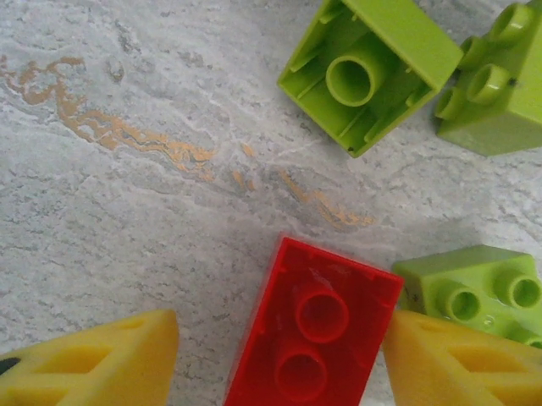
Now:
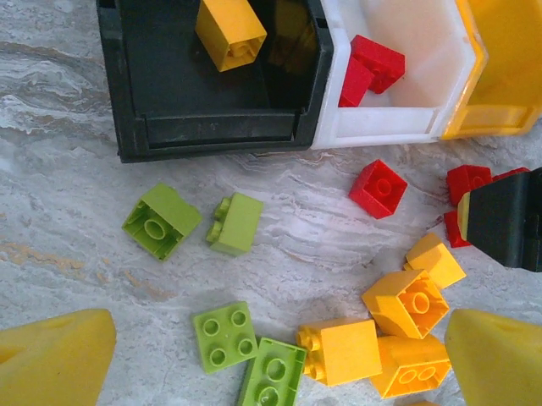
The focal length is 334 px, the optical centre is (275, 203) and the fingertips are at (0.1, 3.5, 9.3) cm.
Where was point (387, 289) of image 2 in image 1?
out of view
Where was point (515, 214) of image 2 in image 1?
out of view
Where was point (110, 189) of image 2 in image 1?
[251, 11]
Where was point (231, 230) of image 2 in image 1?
[535, 83]
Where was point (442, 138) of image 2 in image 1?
out of view
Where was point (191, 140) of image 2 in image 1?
out of view
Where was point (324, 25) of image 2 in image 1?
out of view
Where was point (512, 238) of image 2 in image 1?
out of view
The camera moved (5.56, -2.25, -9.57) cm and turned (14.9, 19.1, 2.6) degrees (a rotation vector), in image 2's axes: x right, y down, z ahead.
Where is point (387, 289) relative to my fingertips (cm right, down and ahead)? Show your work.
In image 1: out of view, so can't triangulate
Depth ≈ 22.2 cm
Right of the camera = (x - centre x) × depth / focal length = (387 - 275) × 22.2 / 334 = 7.4 cm
Down from the camera = (y - centre y) × depth / focal length = (289 - 203) × 22.2 / 334 = 5.7 cm
Offset = (right, down, depth) - fingertips = (7.4, 5.7, 22.2) - (0.1, 3.5, 9.3) = (7.3, 2.2, 12.9) cm
Between the fingers? no
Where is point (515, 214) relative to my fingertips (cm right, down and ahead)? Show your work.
In image 1: out of view, so can't triangulate
Depth ≈ 20.2 cm
Right of the camera ≈ 14.8 cm
Down from the camera ≈ 0.7 cm
Offset = (right, down, depth) - fingertips = (14.8, 0.7, 20.2) - (0.1, 3.5, 9.3) = (14.7, -2.8, 10.9) cm
Between the fingers? no
